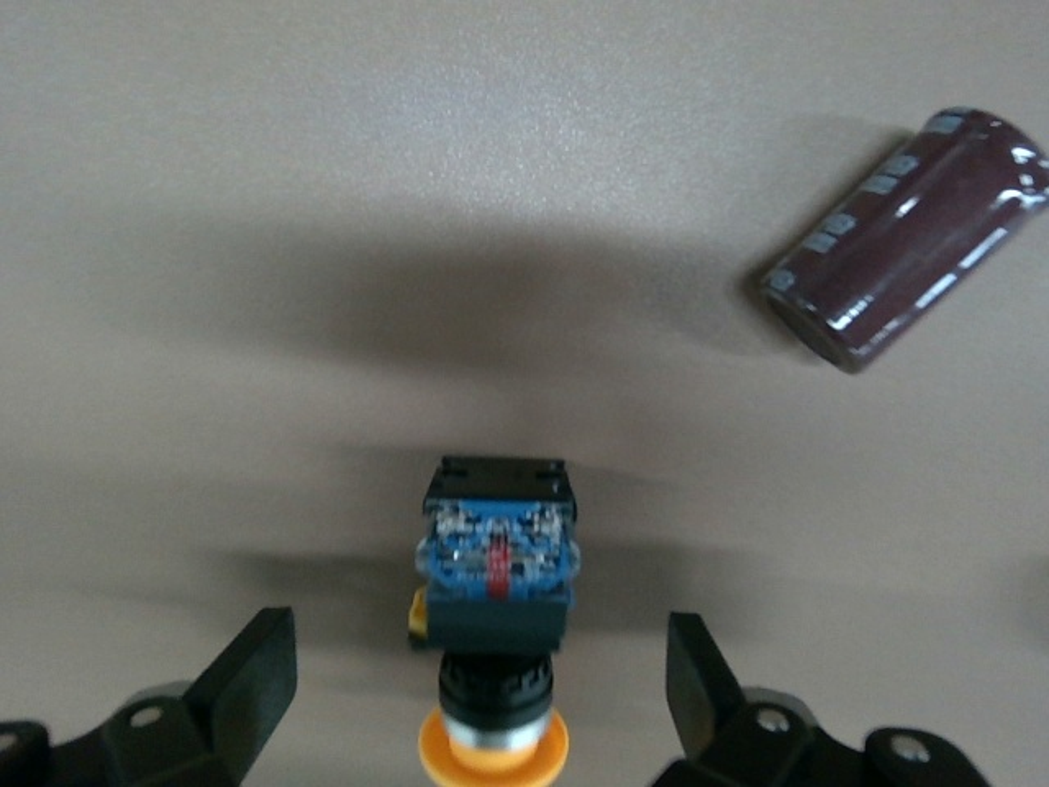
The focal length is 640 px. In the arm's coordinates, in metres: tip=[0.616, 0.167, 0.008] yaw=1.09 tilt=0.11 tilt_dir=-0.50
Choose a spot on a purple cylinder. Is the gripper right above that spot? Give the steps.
Purple cylinder: pixel (944, 200)
Where the gripper would land: (486, 627)
Gap right in the picture ~ 0.094 m
Gap up in the picture ~ 0.104 m
Picture right, in the arm's axes = (cos(yaw), sin(yaw)) = (cos(1.09), sin(1.09)) = (0.462, 0.887)
Picture up, in the arm's axes = (-sin(yaw), cos(yaw)) = (-0.887, 0.462)
Move = gap right * picture right + gap up * picture up = 0.094 * (0.462, 0.887) + 0.104 * (-0.887, 0.462) = (-0.049, 0.131) m
Goal = tip + move = (0.616, 0.167) + (-0.049, 0.131) = (0.567, 0.298) m
Distance to move = sqrt((-0.049)**2 + 0.131**2) = 0.140 m
Lined up (within 0.02 m)? 0.140 >= 0.02, so no
